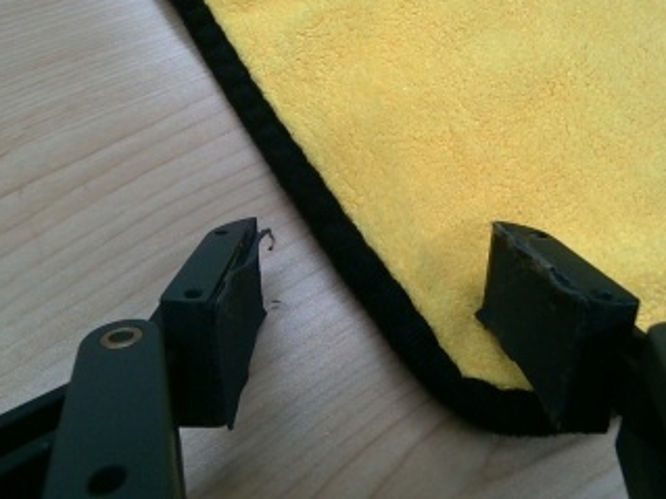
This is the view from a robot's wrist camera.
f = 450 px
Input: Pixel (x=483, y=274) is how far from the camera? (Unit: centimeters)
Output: 10.1 cm
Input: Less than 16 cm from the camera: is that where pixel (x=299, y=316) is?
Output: yes
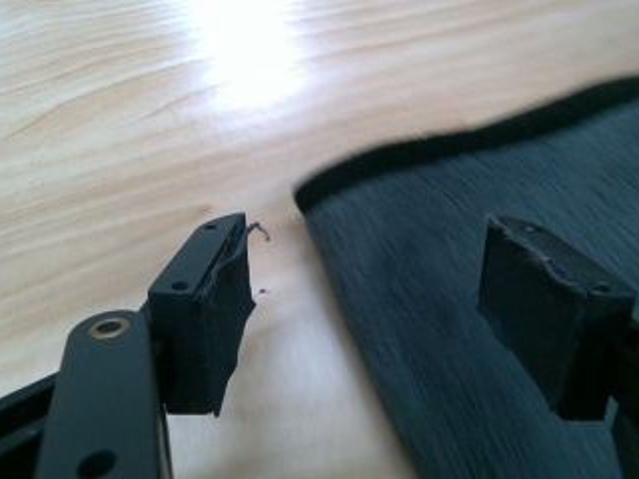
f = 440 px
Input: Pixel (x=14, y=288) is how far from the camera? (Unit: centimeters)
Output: 12.6 cm
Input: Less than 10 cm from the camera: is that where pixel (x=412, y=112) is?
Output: no
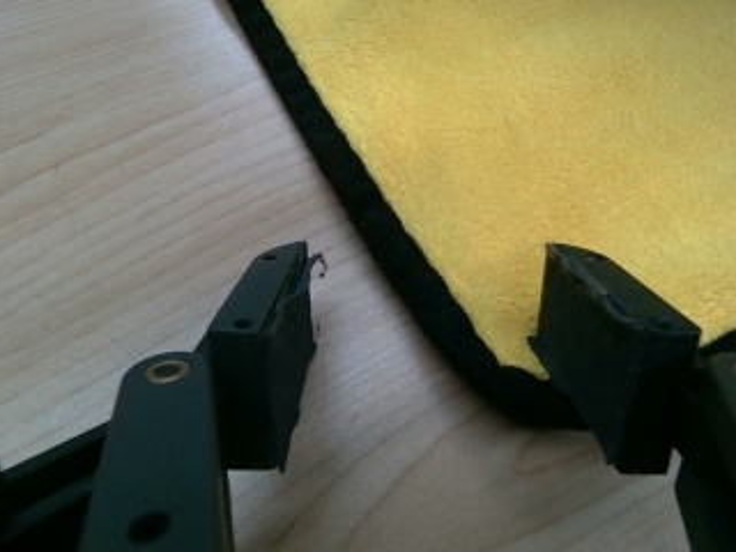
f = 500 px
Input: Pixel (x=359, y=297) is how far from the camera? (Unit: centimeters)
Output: 11.5 cm
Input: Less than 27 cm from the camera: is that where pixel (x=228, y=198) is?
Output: yes
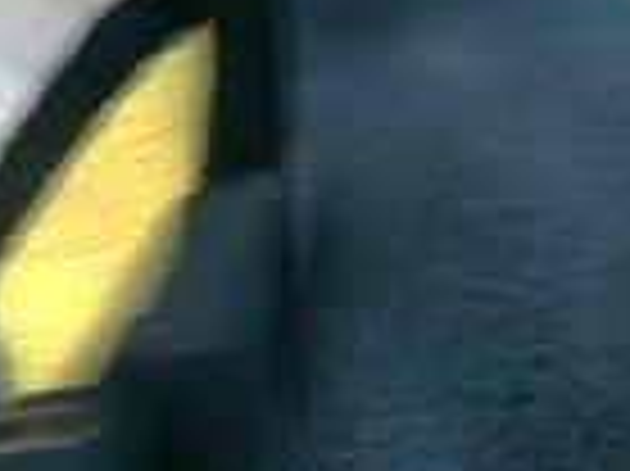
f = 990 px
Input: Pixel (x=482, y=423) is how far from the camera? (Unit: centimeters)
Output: 8.7 cm
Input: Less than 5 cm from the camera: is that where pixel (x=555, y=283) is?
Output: no
